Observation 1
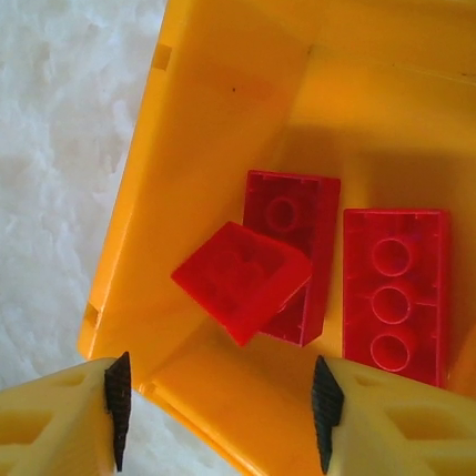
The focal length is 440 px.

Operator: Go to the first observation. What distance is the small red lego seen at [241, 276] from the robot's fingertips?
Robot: 65 mm.
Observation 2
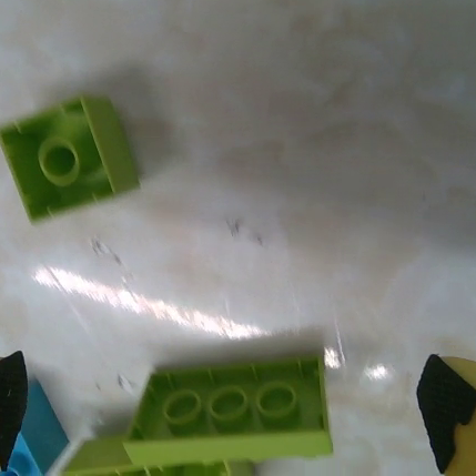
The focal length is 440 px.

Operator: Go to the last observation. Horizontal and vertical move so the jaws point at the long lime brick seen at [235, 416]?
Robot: Right 5 mm; down 44 mm.
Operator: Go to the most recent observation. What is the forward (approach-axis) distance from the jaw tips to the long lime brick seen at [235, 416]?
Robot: 27 mm.
